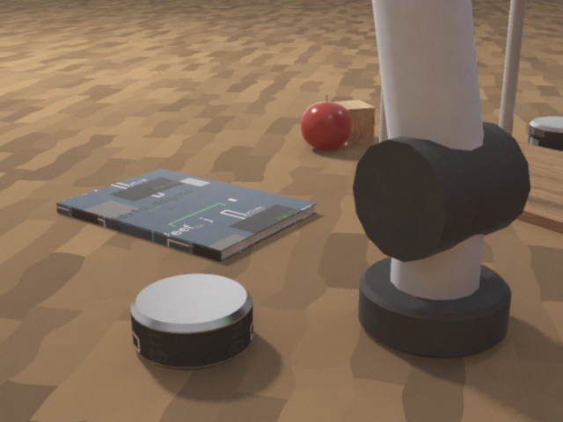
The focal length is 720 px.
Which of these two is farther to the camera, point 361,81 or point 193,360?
point 361,81

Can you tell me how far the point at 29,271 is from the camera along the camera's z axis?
24.81 inches

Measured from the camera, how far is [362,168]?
1.622ft

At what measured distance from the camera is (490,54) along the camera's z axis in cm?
193.1

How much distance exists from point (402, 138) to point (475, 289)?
4.89 inches

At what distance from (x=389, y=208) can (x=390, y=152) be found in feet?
0.127

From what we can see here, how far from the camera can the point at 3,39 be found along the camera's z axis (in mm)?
2354

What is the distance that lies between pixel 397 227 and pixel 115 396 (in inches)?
8.34

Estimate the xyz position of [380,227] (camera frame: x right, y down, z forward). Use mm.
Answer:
(68, 11, 493)

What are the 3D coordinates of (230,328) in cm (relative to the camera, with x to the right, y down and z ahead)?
(-3.4, 7.8, 47.7)

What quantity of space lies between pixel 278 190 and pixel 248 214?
118mm

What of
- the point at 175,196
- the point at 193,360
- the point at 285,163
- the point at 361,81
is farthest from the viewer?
the point at 361,81

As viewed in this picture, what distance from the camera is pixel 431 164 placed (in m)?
0.446

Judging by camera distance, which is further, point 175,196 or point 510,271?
point 175,196

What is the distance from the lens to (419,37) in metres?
0.455

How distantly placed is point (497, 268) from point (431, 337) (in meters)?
0.175

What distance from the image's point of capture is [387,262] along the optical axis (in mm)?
557

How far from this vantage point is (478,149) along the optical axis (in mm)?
474

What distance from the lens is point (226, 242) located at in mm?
661

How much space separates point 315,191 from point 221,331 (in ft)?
1.265

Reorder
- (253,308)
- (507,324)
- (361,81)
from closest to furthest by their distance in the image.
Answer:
(507,324)
(253,308)
(361,81)

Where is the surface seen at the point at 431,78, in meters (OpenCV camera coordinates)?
(0.096, -0.084, 0.459)

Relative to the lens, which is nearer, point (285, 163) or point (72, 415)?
point (72, 415)
